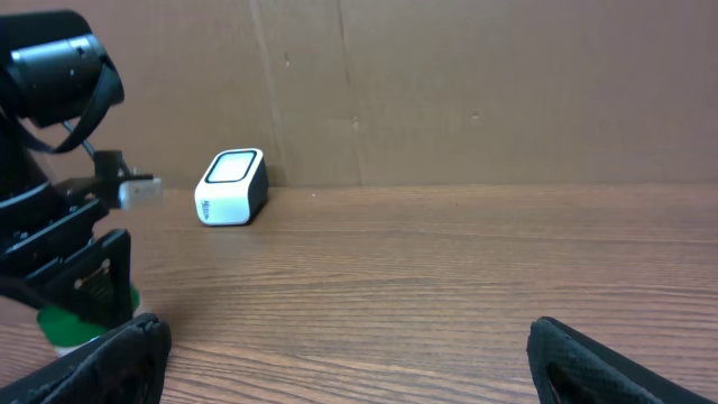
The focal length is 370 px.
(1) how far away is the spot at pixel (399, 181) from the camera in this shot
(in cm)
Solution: 63.8cm.
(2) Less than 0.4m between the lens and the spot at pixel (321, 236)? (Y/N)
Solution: N.
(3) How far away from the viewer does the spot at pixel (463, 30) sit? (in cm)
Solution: 51.5cm.
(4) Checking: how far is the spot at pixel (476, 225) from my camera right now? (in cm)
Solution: 49.0cm.
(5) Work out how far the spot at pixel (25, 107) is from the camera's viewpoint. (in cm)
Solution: 23.3cm.
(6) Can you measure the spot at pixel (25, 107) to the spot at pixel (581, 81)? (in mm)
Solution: 605mm.
